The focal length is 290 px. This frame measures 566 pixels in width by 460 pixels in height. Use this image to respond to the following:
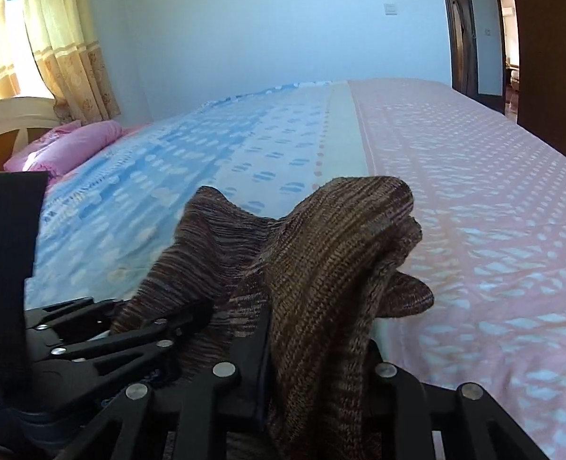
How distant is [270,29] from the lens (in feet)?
5.720

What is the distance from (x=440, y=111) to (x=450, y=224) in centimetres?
45.2

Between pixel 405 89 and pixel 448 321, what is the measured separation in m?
0.851

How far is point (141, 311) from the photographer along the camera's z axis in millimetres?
162

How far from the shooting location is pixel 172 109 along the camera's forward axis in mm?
2179

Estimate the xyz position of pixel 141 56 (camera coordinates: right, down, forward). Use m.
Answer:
(-1.212, -1.463, 1.923)

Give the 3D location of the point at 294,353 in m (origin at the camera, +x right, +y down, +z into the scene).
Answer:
(0.003, 0.039, 0.085)

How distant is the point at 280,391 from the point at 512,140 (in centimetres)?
53.0

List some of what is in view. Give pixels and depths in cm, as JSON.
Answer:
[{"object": "pink pillow", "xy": [75, 141], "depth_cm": 101.3}, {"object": "bed", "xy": [510, 217], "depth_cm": 21.9}]

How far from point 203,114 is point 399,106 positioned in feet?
2.435

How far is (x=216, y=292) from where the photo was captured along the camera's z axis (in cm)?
17.5

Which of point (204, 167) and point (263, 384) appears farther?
point (204, 167)

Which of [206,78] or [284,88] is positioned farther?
[206,78]

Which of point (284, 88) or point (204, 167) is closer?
point (204, 167)

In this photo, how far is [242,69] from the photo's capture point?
1.943m

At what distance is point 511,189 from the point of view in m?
0.254

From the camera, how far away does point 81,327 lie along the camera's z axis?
0.144 m

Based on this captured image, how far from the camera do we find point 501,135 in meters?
0.394
